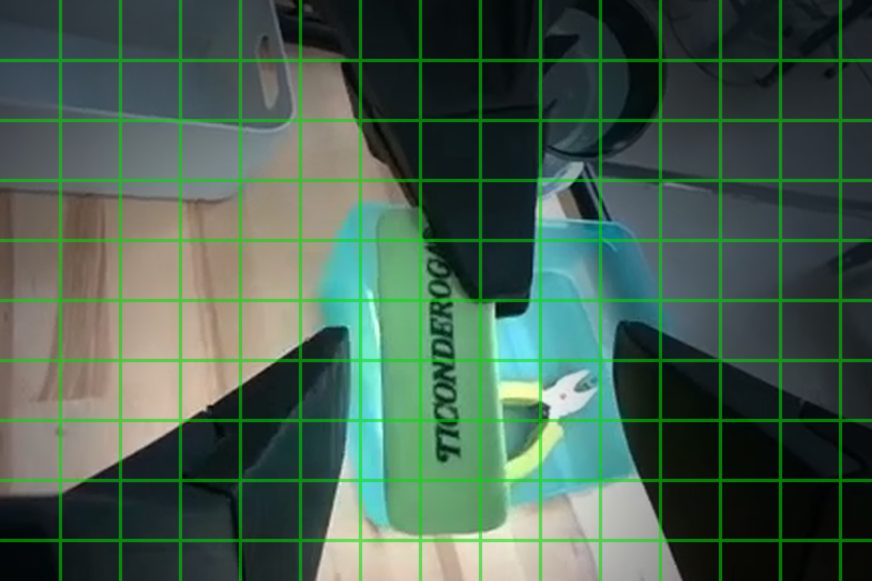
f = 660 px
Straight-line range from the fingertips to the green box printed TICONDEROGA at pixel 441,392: 0.012 m.
